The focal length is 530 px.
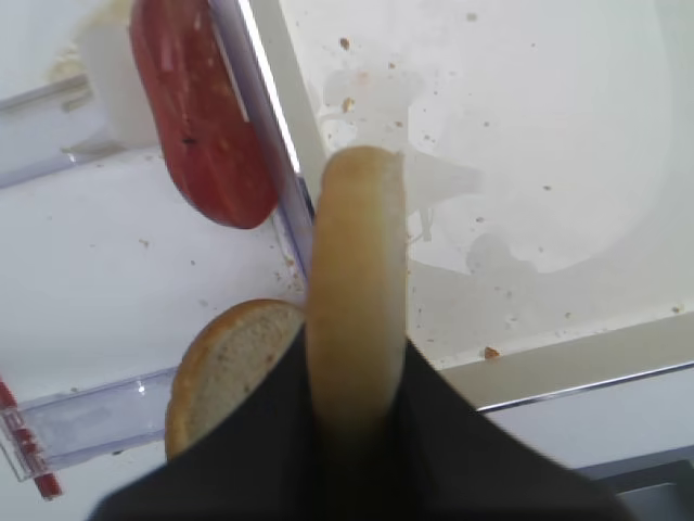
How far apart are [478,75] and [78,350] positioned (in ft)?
0.729

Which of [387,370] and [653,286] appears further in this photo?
[653,286]

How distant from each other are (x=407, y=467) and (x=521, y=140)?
177mm

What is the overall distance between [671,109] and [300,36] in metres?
0.151

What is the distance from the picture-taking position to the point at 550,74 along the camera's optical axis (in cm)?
21.2

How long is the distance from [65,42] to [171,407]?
6.04 inches

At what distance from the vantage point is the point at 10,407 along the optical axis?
26.9 centimetres

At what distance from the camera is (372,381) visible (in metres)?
0.079

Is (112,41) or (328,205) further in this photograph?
(112,41)

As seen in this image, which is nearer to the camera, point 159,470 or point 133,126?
point 159,470

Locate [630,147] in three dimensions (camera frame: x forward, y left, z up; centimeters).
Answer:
(21.8, -11.5, 3.6)

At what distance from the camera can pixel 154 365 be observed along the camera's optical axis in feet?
0.847

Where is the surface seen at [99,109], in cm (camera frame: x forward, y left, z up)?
(22.6, 10.5, 5.3)

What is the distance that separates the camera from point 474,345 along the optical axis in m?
0.246

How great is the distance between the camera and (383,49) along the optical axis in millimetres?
213

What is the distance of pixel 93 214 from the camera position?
23.9cm

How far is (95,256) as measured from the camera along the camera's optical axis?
245mm

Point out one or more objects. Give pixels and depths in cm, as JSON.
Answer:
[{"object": "tomato slice", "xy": [202, 130], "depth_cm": 16.7}]
